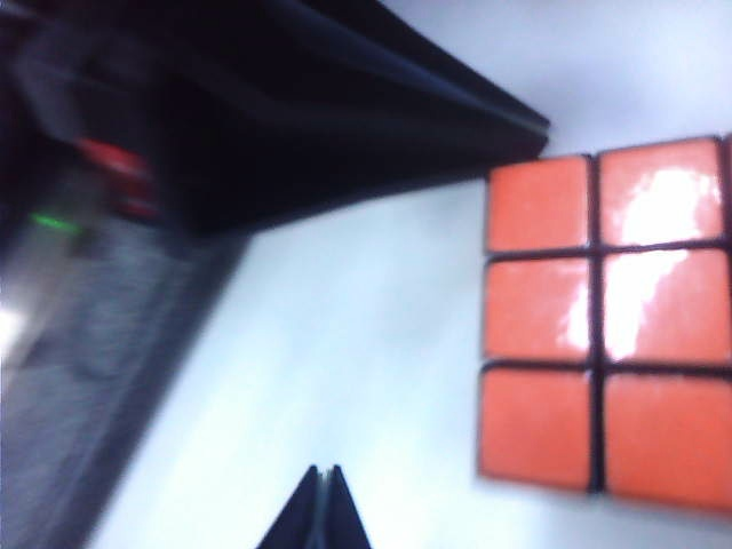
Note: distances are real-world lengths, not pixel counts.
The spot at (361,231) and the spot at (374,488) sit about 8.1 centimetres from each other.
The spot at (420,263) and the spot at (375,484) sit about 6.6 centimetres from each other.
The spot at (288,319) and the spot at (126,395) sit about 6.6 centimetres from each other.
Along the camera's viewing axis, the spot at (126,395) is 18.7 centimetres out.
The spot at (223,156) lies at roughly 11.9 centimetres from the camera.
